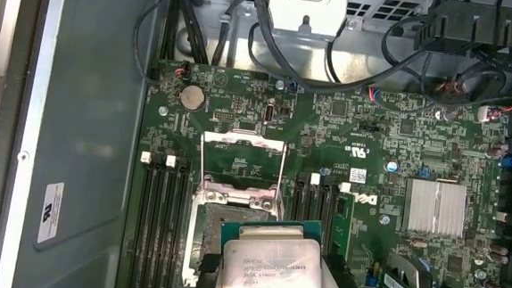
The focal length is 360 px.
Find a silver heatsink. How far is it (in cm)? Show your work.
Location: (437, 208)
Edge pixels: (405, 205), (465, 212)
Size in pixels = √((465 − 405)² + (212 − 205)²) = 60 px
Actual size ≈ 4.7 cm
Depth = focal length × actual size ÷ size in pixels = 360 × 4.7 ÷ 60 = 28.2 cm
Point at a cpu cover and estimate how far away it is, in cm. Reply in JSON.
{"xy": [243, 156], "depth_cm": 29.5}
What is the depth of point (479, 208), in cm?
28.8
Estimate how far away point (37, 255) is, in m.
0.18
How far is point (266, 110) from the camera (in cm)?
28.4
